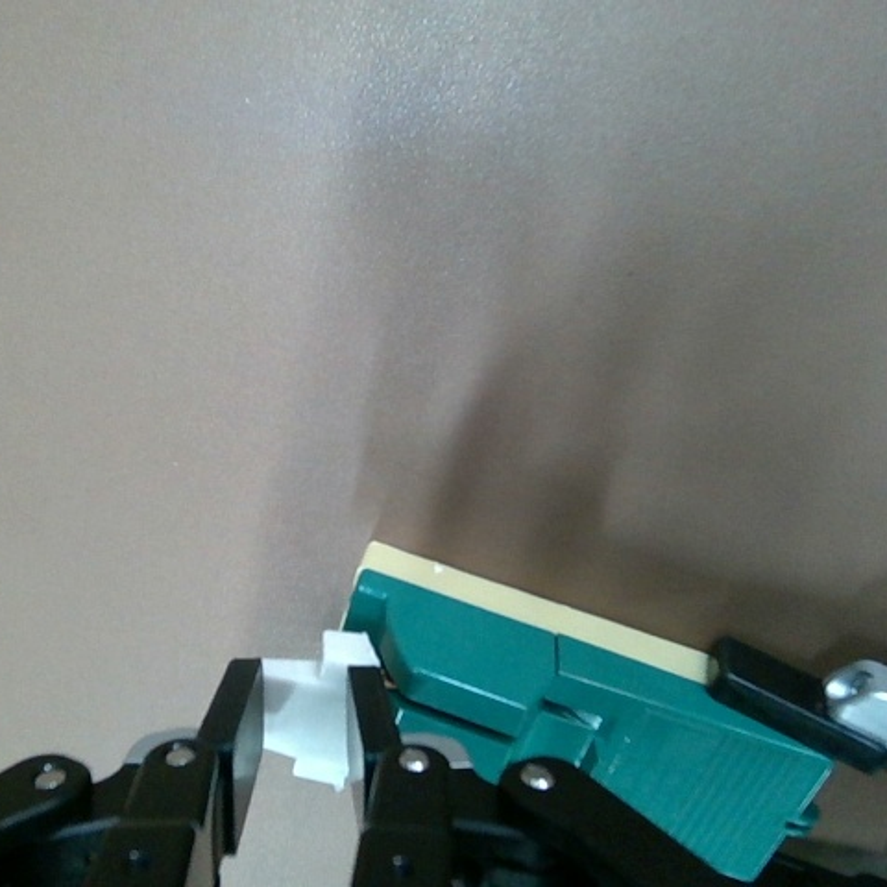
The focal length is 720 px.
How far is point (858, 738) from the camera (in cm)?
16.2
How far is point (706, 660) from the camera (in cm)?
18.5
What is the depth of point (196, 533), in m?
0.210
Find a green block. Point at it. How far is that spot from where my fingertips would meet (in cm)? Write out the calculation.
Where the fingertips would meet: at (314, 707), depth ≈ 16.4 cm
Green block: at (510, 688), depth ≈ 16.0 cm
Forward = object depth - fingertip depth = 16.0 - 16.4 = -0.4 cm
Right of the fingertips ≈ 4.4 cm
Down from the fingertips ≈ -0.6 cm
Straight-line distance = √(forward² + right² + down²) = √((-0.4)² + 4.4² + (-0.6)²) = 4.5 cm
